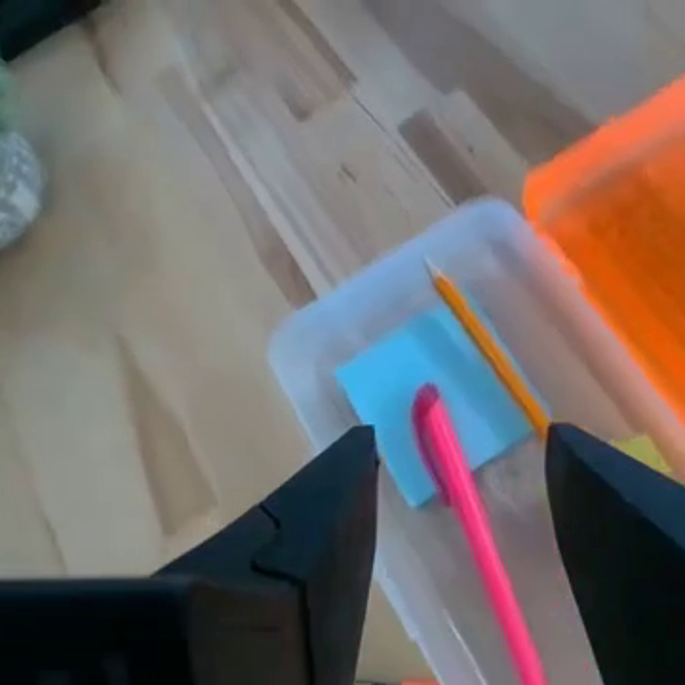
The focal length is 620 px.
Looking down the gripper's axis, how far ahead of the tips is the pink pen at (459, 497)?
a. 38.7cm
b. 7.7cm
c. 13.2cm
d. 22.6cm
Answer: c.
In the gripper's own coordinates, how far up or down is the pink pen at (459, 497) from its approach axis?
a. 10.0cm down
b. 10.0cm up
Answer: a.
